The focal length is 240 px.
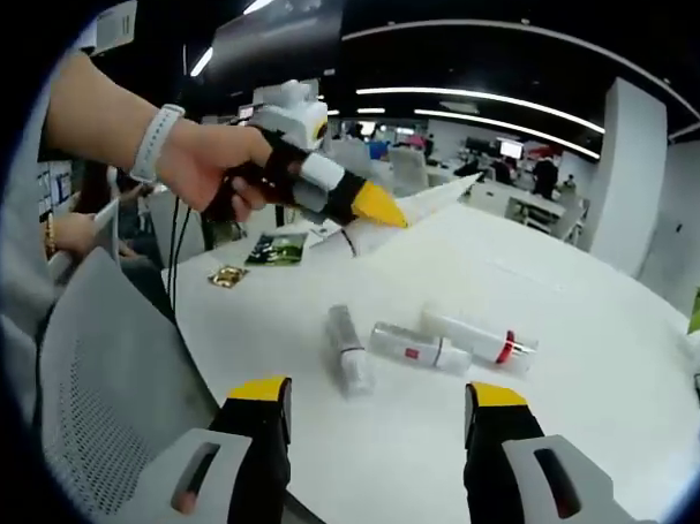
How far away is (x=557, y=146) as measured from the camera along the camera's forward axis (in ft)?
10.770

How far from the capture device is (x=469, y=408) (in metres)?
0.079

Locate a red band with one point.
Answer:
[506, 348]

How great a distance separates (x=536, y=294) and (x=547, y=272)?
166 millimetres

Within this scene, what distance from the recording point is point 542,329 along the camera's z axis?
303mm

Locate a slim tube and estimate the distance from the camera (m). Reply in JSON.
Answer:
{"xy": [347, 349], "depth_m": 0.245}

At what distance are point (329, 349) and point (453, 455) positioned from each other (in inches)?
7.33

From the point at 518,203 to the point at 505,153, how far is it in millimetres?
2777

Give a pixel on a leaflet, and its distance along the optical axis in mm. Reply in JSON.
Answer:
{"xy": [277, 249], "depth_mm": 507}

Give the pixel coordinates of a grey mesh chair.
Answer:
[100,374]

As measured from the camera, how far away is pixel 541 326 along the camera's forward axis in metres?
0.310

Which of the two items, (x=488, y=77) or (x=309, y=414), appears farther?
(x=488, y=77)

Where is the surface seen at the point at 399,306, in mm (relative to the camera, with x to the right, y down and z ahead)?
(75, 68, 360)

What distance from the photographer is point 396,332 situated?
0.888ft

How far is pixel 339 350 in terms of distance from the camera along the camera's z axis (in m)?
0.252

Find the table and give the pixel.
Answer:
[609,363]

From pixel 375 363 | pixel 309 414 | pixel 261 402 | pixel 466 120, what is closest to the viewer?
pixel 261 402

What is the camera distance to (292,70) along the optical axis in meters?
0.518

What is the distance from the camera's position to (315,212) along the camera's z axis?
21.4 centimetres

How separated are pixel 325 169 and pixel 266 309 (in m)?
0.236

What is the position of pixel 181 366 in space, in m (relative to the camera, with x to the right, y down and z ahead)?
(-0.212, 0.125, 0.228)

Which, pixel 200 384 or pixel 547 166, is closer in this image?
pixel 200 384

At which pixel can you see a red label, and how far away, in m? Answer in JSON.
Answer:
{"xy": [414, 352], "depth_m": 0.256}
